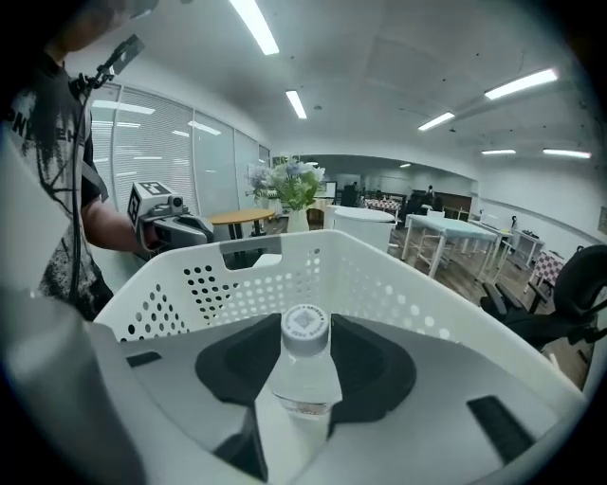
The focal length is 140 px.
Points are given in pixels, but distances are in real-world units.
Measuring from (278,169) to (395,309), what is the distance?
353 millimetres

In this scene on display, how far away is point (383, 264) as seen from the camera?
0.14 metres

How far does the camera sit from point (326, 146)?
157.53 inches

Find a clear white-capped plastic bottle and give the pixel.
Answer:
[305,365]

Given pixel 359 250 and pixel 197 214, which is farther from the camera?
pixel 197 214

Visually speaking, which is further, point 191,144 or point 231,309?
point 191,144

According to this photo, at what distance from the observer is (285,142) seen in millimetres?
4129

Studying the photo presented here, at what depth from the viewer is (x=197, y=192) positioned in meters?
1.77

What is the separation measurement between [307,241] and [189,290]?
181 millimetres

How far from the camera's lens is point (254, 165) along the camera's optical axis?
338.5 centimetres

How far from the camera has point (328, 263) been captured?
0.22 metres

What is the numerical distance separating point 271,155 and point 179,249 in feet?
17.35

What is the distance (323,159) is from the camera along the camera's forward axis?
4614 mm

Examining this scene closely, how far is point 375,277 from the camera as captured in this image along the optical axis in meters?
0.15

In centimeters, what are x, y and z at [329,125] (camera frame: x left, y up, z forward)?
(-75.7, 363.3, 366.1)

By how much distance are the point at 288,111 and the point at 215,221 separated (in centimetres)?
439.6

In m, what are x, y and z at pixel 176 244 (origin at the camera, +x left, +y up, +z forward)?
(0.190, -0.002, 0.172)
